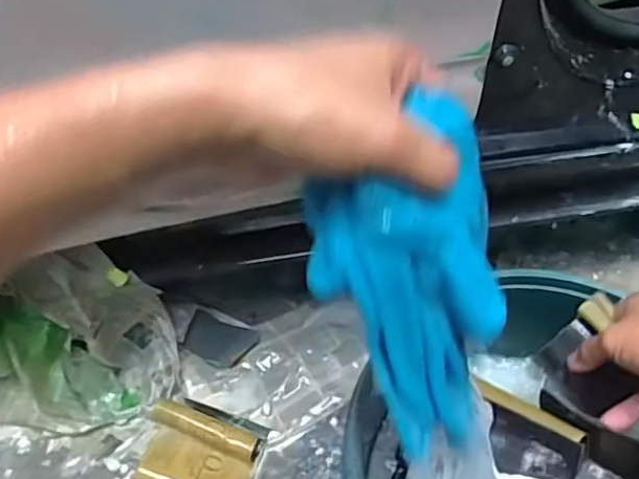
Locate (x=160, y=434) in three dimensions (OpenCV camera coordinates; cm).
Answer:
(-19.8, 24.3, 77.1)

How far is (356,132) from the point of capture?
25.0 cm

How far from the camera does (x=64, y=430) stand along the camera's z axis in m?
0.781

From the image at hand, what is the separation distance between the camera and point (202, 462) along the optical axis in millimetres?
752

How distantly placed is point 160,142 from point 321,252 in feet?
0.345

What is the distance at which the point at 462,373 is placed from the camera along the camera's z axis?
360mm

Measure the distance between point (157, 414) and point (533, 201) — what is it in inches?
21.50

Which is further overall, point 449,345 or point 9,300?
point 9,300

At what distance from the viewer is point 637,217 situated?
957mm

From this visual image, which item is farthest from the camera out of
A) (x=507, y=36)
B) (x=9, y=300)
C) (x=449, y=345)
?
(x=9, y=300)

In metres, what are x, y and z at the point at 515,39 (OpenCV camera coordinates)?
(0.204, -0.208, 0.624)

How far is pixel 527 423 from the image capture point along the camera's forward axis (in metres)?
0.513

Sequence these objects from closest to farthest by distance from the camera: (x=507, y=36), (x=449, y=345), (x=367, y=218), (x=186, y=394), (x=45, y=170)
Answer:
(x=45, y=170) < (x=367, y=218) < (x=449, y=345) < (x=507, y=36) < (x=186, y=394)

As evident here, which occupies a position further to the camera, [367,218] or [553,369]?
[553,369]

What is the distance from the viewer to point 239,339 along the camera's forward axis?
2.832ft

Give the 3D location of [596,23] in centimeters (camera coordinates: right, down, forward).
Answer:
(31.3, -24.4, 67.6)

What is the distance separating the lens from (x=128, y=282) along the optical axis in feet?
2.361

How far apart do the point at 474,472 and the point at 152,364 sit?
511 mm

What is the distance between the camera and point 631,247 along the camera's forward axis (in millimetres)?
941

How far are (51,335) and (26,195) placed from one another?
1.975ft

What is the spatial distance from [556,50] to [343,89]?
49.0 centimetres

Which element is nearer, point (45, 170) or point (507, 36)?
point (45, 170)

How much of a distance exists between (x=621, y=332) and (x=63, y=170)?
380 mm
